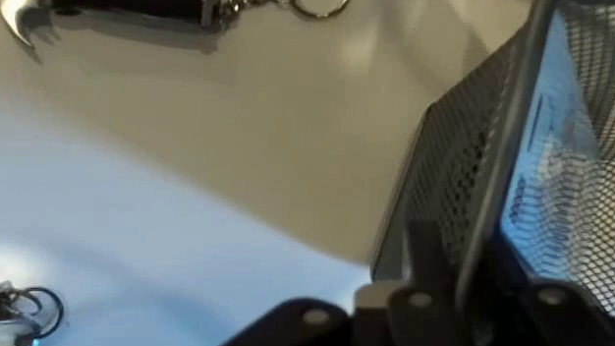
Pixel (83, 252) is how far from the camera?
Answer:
about 24.9 cm
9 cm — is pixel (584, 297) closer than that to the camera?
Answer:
no
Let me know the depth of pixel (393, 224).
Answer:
about 27.5 cm
